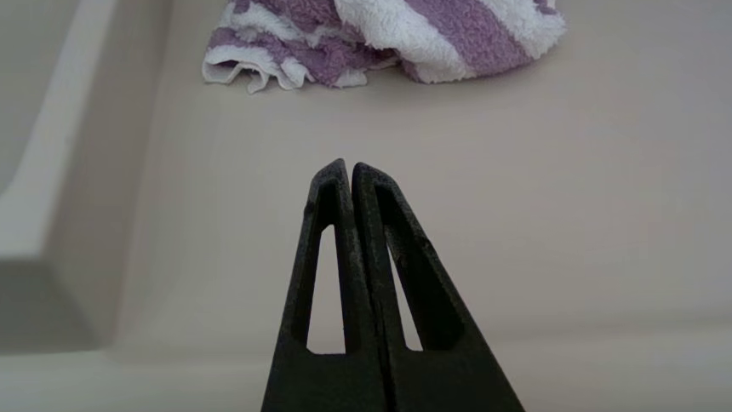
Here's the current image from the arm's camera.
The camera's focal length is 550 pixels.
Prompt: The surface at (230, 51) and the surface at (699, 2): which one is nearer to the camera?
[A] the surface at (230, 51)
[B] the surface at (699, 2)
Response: A

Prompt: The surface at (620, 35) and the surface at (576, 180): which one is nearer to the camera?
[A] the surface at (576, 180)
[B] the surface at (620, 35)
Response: A

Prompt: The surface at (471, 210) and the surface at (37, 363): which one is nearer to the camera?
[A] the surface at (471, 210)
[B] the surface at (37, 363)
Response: B

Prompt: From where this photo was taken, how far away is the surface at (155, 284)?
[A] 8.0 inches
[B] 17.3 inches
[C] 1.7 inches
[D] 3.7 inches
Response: A

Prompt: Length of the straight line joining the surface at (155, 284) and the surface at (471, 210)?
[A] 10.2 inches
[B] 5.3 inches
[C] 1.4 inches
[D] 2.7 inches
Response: B

